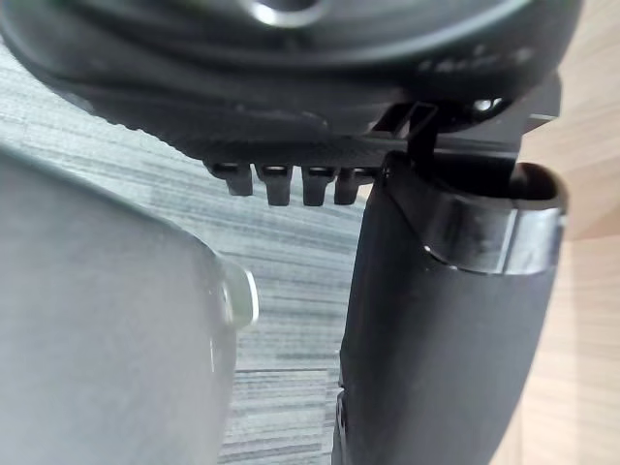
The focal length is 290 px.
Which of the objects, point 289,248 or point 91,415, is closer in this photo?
point 91,415

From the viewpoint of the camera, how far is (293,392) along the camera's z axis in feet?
1.648

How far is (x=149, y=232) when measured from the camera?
0.101 metres

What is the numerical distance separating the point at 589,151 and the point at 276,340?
49.1cm

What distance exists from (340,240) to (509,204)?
0.544m

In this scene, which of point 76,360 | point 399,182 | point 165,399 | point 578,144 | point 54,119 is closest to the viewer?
point 399,182

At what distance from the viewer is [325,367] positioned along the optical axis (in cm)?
53.4

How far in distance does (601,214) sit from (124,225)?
55.0cm

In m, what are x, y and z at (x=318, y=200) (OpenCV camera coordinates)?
(-0.002, -0.023, 0.141)

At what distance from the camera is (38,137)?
38.7cm

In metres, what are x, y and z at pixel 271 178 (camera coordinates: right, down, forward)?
(-0.022, -0.029, 0.124)

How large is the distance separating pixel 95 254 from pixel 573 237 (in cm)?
58.4

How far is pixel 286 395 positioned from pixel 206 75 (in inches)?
21.05

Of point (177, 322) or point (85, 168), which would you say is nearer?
point (177, 322)

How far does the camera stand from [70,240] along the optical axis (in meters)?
0.076

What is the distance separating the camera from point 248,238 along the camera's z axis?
1.637 ft

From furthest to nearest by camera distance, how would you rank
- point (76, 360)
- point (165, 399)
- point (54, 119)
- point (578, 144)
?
point (54, 119), point (578, 144), point (165, 399), point (76, 360)

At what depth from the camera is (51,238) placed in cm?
7.2

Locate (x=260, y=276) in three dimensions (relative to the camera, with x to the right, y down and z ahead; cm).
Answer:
(-10.8, 5.0, 50.0)

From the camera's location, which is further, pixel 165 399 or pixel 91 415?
pixel 165 399

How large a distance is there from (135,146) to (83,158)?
0.067 metres

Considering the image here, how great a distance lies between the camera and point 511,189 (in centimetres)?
5.0

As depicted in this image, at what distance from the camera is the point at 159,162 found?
0.451 metres
